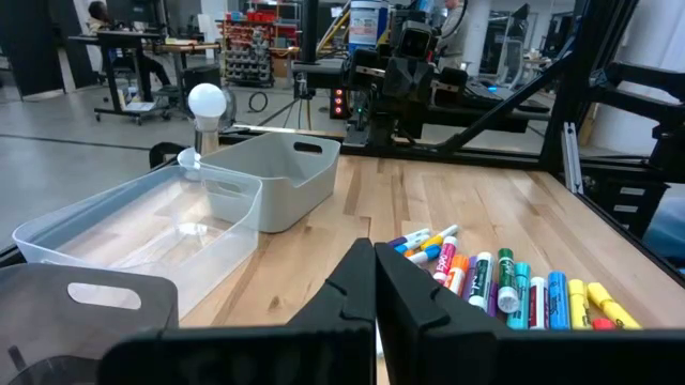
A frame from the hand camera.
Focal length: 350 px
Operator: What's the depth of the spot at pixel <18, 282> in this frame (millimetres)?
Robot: Maybe 259 millimetres.
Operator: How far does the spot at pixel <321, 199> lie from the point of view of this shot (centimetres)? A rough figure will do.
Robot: That's 58 centimetres.
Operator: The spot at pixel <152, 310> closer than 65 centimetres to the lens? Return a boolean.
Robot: True
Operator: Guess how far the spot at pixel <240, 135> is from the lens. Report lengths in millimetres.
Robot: It's 948 millimetres away.
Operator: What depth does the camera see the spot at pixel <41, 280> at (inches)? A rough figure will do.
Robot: That's 10 inches.
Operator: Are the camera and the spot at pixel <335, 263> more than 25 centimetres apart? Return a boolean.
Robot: True
